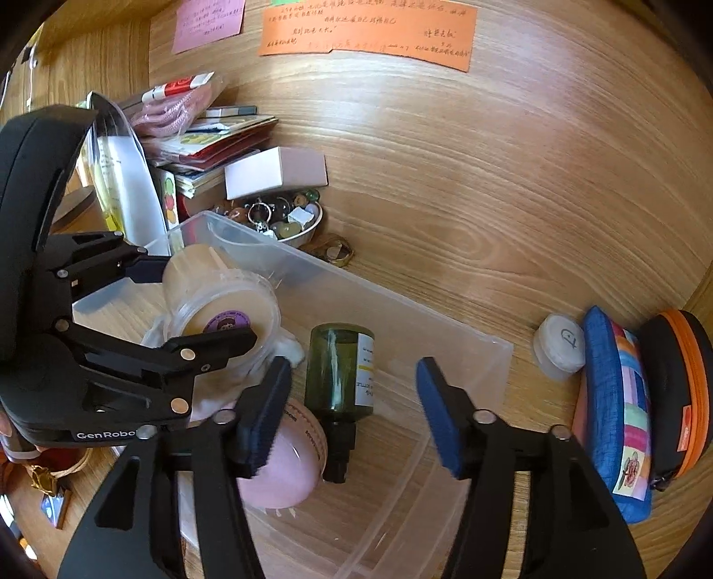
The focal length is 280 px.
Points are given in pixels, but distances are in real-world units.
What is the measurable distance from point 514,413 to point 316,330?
0.569 feet

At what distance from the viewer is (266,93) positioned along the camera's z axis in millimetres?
226

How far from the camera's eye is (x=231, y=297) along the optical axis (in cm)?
12.6

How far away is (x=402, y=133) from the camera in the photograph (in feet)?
0.679

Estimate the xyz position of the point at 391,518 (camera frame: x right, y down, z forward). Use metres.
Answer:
(0.024, 0.137, 0.128)

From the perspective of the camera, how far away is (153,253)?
17.9 cm

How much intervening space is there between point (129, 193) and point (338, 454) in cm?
35.1

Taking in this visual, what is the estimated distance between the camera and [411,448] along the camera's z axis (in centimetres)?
16.3

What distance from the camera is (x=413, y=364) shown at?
7.20 inches

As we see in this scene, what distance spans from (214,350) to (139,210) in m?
0.254

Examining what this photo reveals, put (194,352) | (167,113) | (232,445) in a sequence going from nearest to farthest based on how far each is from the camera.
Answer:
1. (232,445)
2. (194,352)
3. (167,113)

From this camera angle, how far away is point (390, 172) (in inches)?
9.24

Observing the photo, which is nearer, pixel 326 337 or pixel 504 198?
pixel 326 337

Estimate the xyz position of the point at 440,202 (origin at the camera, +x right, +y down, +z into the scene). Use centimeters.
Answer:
(8.0, -8.5, 23.1)

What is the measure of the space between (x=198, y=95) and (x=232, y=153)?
79 millimetres

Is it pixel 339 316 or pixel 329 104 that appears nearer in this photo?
pixel 339 316

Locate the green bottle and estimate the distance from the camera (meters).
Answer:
(341, 370), 0.151 meters

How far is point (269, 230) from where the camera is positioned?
22.6 centimetres
